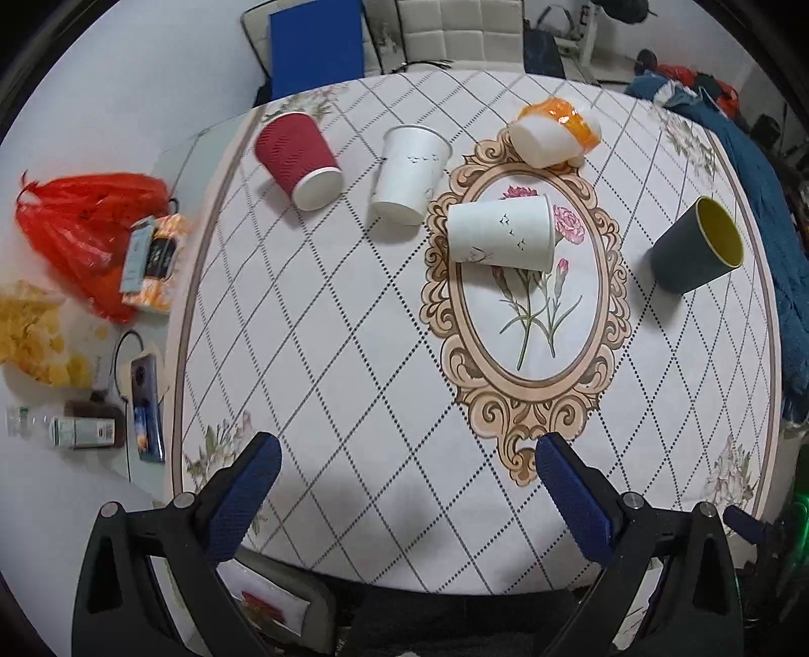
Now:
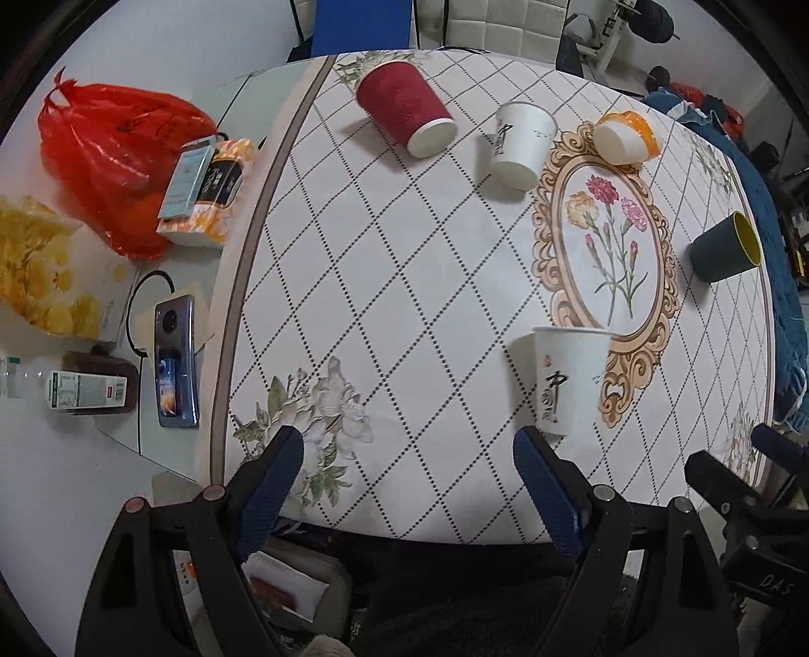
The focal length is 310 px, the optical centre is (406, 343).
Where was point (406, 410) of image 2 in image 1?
[300, 460]
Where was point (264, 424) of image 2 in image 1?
[205, 463]
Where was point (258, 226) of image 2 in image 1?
[193, 292]
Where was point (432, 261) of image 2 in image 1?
[319, 318]
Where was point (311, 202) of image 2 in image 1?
[229, 269]
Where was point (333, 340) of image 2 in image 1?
[245, 396]
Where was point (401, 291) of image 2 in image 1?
[293, 351]
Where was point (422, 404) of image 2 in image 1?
[313, 455]
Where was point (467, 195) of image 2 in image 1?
[357, 242]
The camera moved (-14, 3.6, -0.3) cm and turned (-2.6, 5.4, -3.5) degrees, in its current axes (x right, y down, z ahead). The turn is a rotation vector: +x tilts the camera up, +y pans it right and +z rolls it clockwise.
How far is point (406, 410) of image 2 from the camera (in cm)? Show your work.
Same point in image 1: (300, 460)
Lens distortion: too large to triangulate
Depth: about 28.2 cm
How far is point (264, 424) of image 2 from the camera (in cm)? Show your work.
Same point in image 1: (205, 463)
Lens distortion: too large to triangulate
Depth: about 28.9 cm
